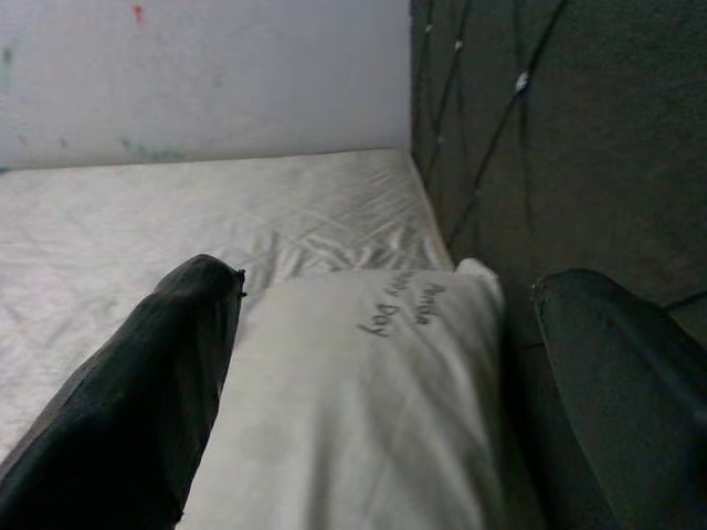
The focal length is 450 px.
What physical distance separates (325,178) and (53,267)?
2.012 feet

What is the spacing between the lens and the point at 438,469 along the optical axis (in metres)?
0.33

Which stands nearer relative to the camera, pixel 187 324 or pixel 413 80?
pixel 187 324

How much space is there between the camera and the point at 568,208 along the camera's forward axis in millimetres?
355

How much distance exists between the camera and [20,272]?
0.86 meters

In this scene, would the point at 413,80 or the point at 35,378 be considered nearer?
the point at 35,378

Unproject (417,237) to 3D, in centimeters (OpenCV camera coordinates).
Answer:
(11.9, -4.4, 88.0)

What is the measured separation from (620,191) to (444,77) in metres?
0.56

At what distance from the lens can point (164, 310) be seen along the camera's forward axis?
7.2 cm

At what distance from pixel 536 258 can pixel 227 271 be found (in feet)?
1.26

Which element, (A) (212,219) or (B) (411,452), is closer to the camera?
(B) (411,452)

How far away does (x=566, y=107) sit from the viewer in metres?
0.35

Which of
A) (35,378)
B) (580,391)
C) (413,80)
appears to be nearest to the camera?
(580,391)

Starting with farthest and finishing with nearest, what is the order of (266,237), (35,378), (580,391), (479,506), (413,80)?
(413,80)
(266,237)
(35,378)
(479,506)
(580,391)

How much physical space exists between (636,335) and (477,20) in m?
0.60

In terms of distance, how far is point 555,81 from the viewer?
1.212ft

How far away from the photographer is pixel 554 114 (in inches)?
14.73

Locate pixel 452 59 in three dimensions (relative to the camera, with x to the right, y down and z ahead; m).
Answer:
(0.152, -0.318, 0.712)

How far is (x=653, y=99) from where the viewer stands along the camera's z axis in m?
0.25

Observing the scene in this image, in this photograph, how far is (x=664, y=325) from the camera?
2.82 inches

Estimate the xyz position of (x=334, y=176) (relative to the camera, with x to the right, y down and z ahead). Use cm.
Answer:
(-5.4, -21.4, 114.6)

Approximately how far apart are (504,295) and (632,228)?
26.3 cm

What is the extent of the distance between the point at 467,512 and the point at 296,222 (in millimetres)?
727
